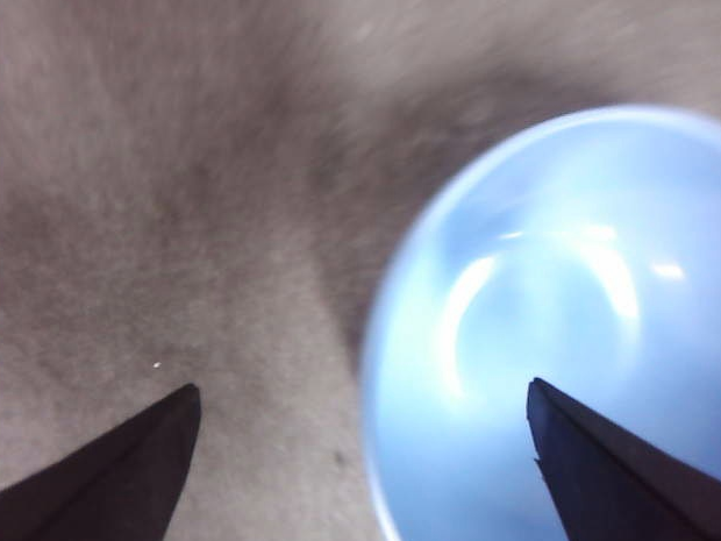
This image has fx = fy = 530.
**Measured from the camera, is pixel [698, 76] farther than pixel [183, 433]?**
yes

**How far into the scene is pixel [197, 144], counting from the camera?**
About 0.157 m.

**Distance between pixel [698, 76] and pixel [183, 433] please**
Around 0.203 m, point to point.

**Measure how far pixel [129, 442] and pixel [197, 144] are from each other.**
Close to 0.093 m.

**Next, the distance between pixel [690, 186] and pixel [419, 301].**
My estimate is 0.079 m.

